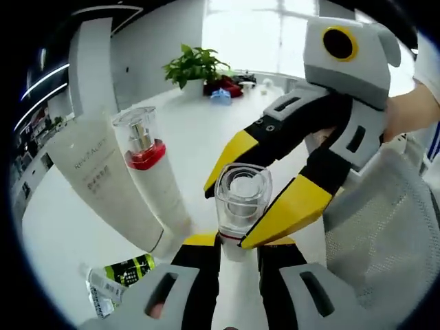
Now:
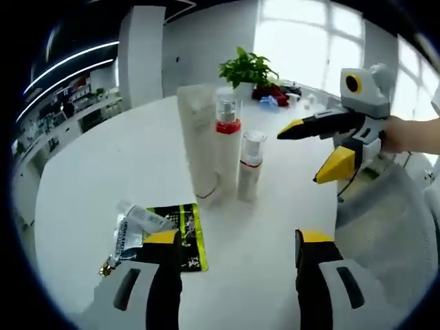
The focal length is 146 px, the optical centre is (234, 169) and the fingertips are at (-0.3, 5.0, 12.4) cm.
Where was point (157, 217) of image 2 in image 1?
[113, 285]
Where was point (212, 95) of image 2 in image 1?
[107, 124]
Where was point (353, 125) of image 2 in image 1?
[334, 120]
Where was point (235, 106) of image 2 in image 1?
[147, 125]
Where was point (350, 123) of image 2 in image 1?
[330, 117]
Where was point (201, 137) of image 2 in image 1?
[100, 192]
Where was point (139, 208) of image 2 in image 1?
[96, 274]
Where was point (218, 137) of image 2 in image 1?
[138, 175]
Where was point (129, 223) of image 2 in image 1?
[96, 287]
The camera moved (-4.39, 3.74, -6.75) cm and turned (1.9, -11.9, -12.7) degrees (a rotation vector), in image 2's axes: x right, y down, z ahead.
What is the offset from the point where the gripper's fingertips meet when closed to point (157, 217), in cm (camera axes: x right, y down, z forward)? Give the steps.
In image 1: (113, 285)
Lens distortion: too large to triangulate
Estimated depth ≈ 17.6 cm
Right of the camera ≈ -10.7 cm
Down from the camera ≈ 6.7 cm
Offset = (right, down, depth) - fingertips = (-10.7, 6.7, 17.6) - (-0.3, 5.0, 12.4) = (-10.4, 1.7, 5.2) cm
Between the fingers? no
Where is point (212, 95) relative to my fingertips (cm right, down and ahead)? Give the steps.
In image 1: (107, 124)
Lens distortion: too large to triangulate
Estimated depth ≈ 15.3 cm
Right of the camera ≈ -2.5 cm
Down from the camera ≈ -8.6 cm
Offset = (right, down, depth) - fingertips = (-2.5, -8.6, 15.3) - (-0.3, 5.0, 12.4) = (-2.2, -13.6, 2.9) cm
Between the fingers? no
